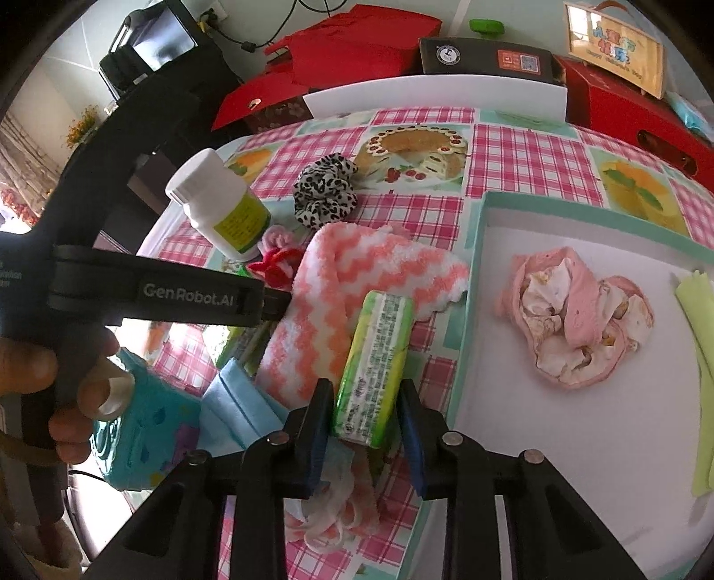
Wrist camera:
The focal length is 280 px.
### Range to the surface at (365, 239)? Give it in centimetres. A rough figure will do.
16 cm.

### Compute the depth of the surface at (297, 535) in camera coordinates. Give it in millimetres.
104 mm.

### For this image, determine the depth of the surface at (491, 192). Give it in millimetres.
140 mm.

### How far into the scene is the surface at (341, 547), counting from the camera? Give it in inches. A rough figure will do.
4 in.

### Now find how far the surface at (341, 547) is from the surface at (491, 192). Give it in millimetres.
223 mm.

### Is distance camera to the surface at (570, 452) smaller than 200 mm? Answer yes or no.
Yes.

